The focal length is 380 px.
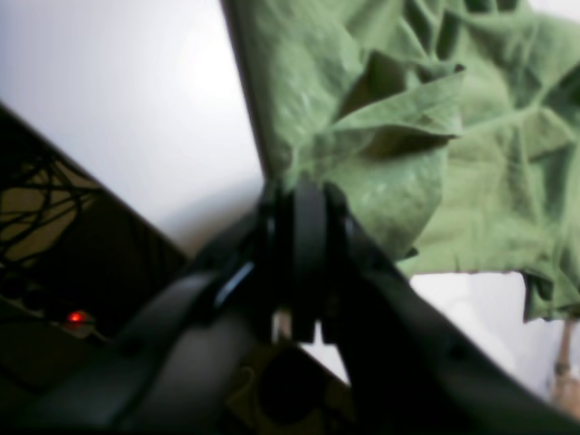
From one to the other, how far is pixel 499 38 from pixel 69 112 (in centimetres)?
29.9

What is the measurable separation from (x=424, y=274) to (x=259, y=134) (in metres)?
0.161

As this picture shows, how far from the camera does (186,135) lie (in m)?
0.189

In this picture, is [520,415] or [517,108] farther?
[517,108]

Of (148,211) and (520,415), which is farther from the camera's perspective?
(148,211)

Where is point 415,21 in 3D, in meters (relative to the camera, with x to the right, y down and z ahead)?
(0.080, -0.126, 0.247)

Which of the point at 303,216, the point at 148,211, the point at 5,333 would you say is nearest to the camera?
the point at 303,216

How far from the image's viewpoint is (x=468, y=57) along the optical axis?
0.926 feet

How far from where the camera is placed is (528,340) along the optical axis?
0.388m

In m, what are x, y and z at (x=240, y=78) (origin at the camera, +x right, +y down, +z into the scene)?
(-0.026, -0.074, 0.205)

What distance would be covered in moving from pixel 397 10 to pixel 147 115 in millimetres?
168

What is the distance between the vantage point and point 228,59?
7.95 inches

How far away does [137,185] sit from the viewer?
176 millimetres

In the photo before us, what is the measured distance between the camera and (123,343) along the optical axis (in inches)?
2.54

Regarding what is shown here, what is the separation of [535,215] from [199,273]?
1.191 ft

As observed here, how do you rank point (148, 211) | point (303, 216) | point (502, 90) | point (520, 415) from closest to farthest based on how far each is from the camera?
point (520, 415)
point (303, 216)
point (148, 211)
point (502, 90)

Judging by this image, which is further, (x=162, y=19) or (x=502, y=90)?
(x=502, y=90)

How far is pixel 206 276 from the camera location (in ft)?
0.267

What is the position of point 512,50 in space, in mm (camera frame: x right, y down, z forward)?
(174, -131, 299)

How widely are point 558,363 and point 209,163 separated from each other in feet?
1.528

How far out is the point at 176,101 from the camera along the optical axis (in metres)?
0.186

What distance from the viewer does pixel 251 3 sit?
0.657ft

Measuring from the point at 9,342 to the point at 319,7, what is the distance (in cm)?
87.3
